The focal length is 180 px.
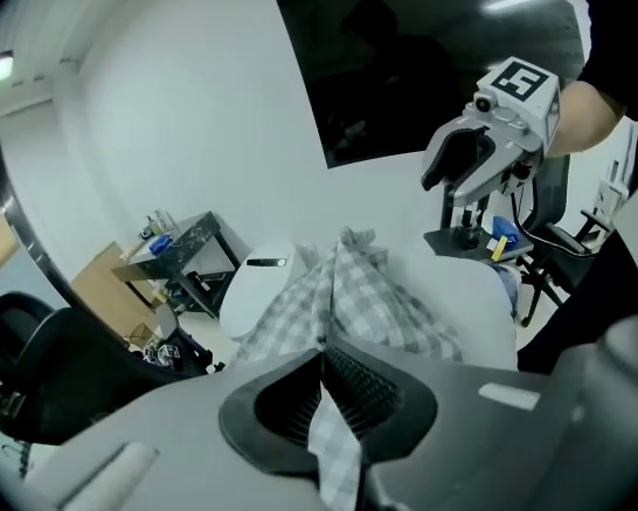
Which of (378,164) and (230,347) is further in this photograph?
(230,347)

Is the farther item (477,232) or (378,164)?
(378,164)

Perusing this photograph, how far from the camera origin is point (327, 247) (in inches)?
47.31

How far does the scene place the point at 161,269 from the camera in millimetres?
780

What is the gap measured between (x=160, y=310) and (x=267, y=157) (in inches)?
36.15

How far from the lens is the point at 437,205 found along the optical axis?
922 millimetres

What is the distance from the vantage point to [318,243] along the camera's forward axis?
3.912 ft

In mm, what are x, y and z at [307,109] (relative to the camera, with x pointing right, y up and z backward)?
(-54, 694, -693)

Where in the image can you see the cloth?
(354, 298)

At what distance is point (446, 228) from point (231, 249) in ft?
4.603

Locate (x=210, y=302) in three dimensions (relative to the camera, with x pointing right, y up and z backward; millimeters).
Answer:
(-744, -324, -1090)

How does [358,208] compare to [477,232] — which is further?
[358,208]

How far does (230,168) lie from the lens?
0.907m

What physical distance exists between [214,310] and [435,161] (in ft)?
4.285

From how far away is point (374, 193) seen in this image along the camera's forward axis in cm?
93.0

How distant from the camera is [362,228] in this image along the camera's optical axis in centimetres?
108.3

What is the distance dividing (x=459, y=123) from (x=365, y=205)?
854 mm

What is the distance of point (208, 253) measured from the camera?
52.63 inches
